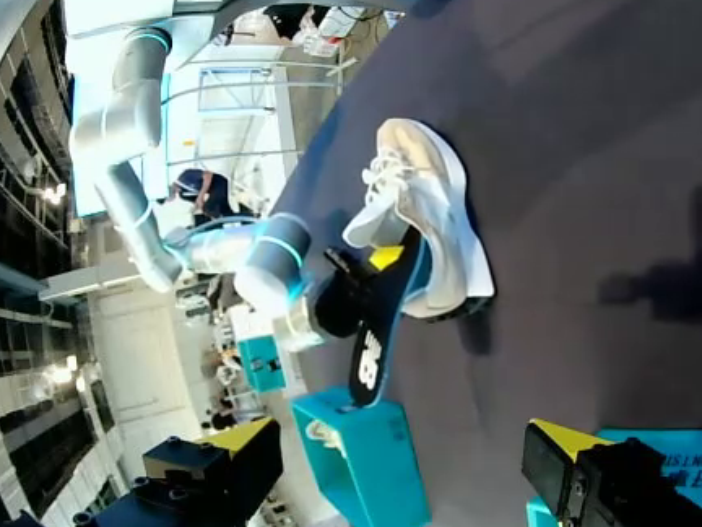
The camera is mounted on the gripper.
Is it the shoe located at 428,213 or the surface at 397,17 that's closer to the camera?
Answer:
The shoe located at 428,213
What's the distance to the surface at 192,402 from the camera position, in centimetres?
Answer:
641 centimetres
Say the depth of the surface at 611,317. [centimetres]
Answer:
25 centimetres
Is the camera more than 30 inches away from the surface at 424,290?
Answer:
No
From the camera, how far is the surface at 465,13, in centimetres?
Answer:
36 centimetres
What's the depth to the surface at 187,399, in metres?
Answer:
6.38 metres
